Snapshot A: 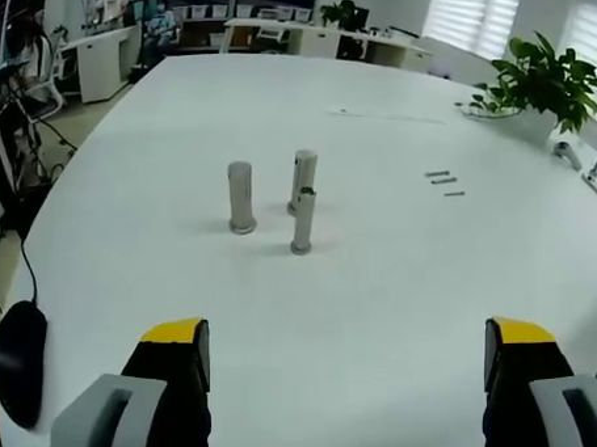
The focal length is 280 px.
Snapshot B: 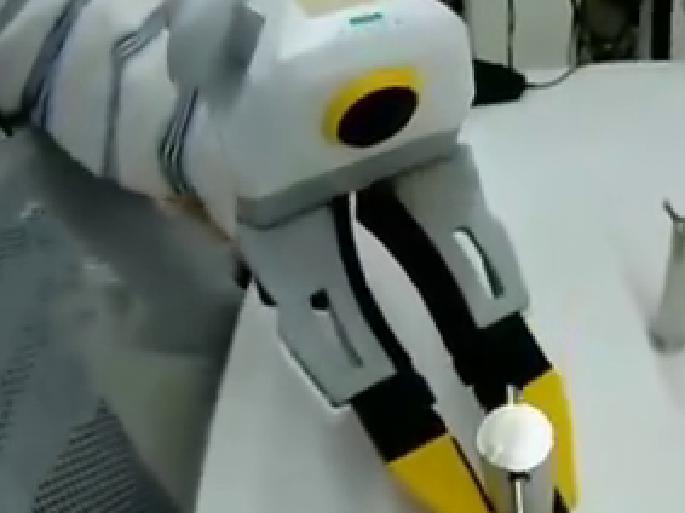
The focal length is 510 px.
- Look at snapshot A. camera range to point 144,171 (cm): 31.1
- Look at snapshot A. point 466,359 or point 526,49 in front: point 466,359
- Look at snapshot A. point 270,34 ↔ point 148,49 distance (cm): 200.9
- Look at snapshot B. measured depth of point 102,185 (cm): 26.0
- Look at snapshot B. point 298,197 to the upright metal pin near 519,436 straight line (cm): 8.9
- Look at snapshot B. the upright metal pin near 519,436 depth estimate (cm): 11.9
